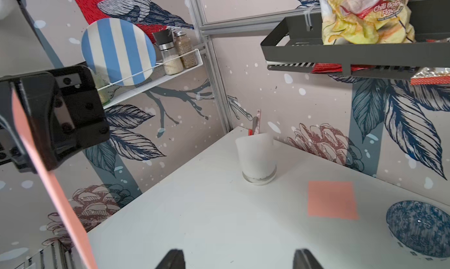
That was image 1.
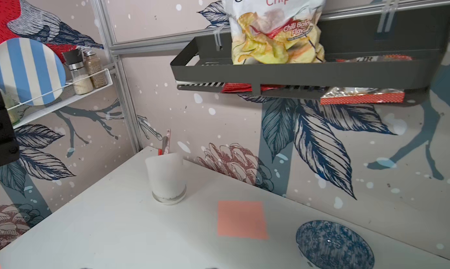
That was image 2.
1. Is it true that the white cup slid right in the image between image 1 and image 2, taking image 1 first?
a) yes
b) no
b
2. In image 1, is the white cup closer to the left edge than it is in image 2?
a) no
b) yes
a
